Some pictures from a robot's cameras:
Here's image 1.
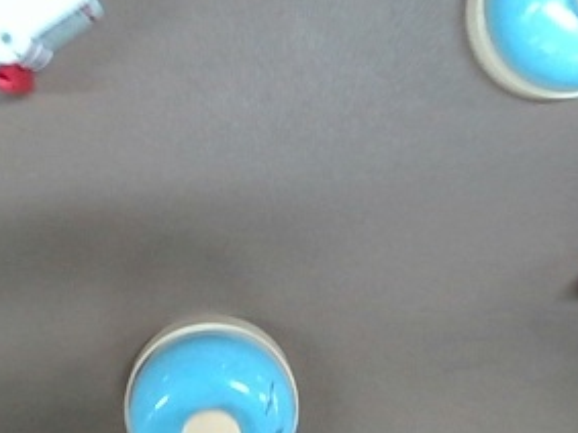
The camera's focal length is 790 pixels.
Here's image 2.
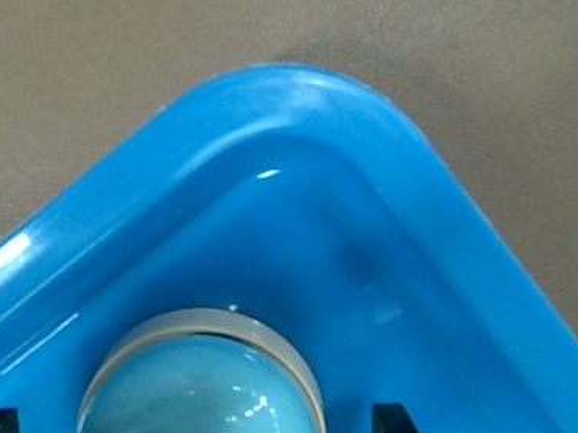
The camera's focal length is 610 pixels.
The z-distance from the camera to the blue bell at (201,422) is 12.4cm.
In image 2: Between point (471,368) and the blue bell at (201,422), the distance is 7.4cm.
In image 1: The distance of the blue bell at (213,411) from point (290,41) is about 13.4cm.
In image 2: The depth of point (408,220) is 12.9cm.
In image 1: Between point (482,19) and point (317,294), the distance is 11.5cm.
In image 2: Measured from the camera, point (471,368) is 16.0cm away.
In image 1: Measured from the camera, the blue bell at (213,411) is 26.2cm away.
